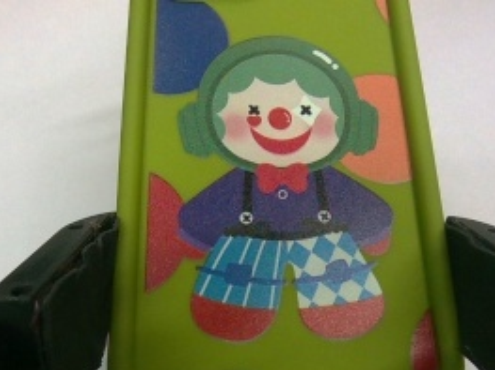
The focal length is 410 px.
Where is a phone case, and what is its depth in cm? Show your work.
Location: (283, 329)
Endpoints: (121, 219), (441, 219)
Size in the image = 441 - 121 = 320 px
Real size ~ 6.7 cm
Depth = focal length * real size / size in the image = 410 * 6.7 / 320 = 8.6 cm
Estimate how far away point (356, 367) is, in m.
0.08
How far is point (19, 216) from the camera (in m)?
0.20
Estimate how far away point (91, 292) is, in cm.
7.6
